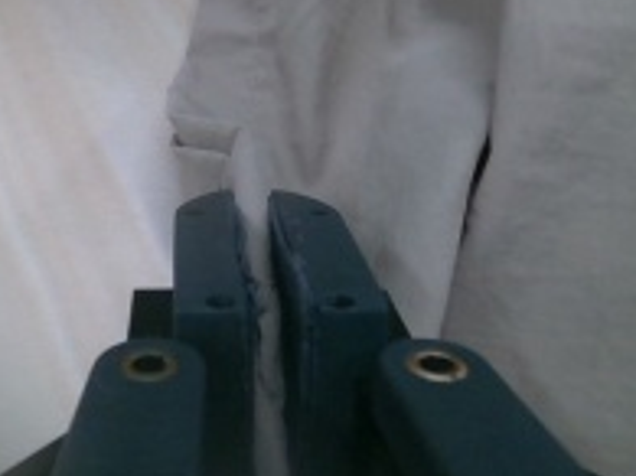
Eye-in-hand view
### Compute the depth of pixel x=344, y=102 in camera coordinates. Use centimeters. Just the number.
16

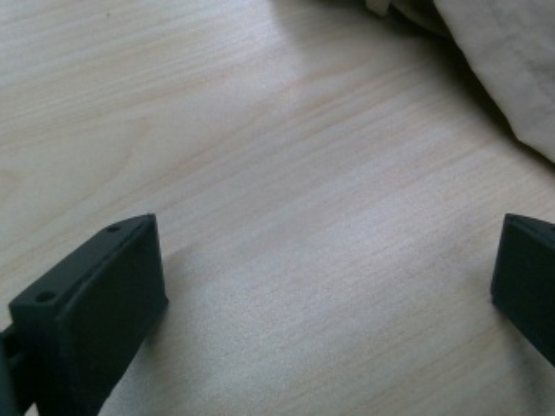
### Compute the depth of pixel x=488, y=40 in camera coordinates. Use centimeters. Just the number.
13

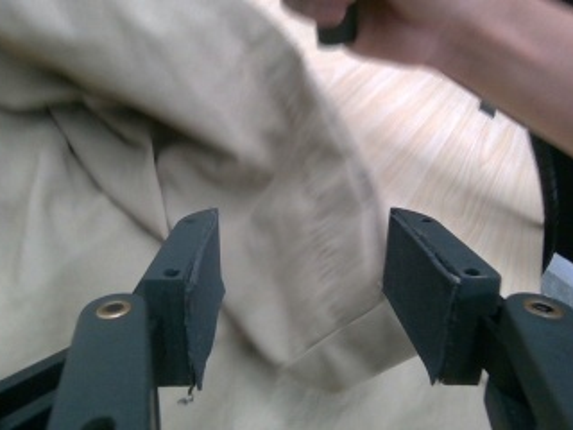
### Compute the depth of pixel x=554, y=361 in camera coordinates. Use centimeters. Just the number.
6

